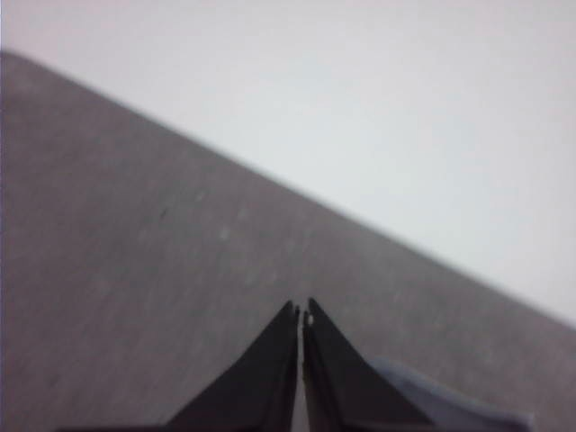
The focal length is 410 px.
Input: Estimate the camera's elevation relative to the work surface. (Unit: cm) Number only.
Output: 27.0
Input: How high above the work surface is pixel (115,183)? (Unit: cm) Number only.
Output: 0.0
